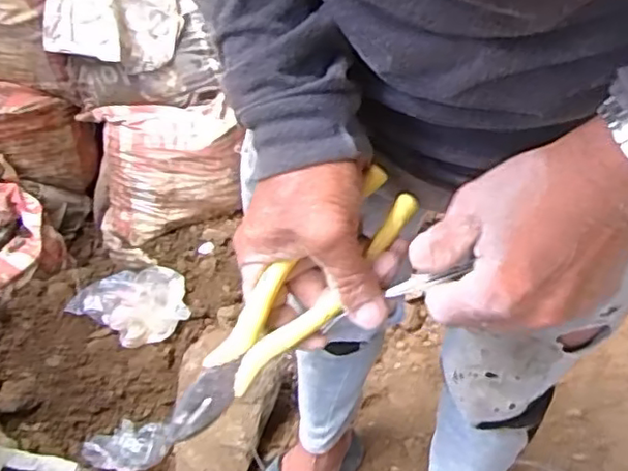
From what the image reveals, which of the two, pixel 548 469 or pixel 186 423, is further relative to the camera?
pixel 548 469

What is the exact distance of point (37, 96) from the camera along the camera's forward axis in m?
1.410

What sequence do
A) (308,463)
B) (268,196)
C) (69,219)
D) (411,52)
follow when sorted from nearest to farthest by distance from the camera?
(411,52), (268,196), (308,463), (69,219)

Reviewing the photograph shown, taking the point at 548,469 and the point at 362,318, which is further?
the point at 548,469

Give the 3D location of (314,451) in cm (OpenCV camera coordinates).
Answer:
(0.0, 31.2, 96.8)

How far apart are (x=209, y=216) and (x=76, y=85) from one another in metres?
0.409

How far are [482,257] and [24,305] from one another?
118.0cm

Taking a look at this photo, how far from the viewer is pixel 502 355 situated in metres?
0.619

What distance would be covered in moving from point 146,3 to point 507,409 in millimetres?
1029

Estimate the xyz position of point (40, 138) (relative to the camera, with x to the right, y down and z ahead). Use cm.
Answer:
(-61.0, -21.7, 146.4)

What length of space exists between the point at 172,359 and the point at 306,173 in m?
0.984

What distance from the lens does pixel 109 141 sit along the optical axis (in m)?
1.357

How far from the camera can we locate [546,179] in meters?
0.322

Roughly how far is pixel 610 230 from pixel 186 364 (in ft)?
3.101

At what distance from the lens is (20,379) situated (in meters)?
1.288

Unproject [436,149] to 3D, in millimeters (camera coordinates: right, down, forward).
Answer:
(80, -56, 440)

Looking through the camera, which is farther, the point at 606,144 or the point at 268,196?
the point at 268,196

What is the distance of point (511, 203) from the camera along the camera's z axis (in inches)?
13.03

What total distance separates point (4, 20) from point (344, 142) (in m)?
1.162

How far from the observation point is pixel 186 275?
1327 mm

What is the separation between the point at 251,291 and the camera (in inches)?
15.63

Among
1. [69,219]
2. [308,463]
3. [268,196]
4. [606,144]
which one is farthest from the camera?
[69,219]

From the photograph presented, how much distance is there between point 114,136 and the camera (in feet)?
4.371
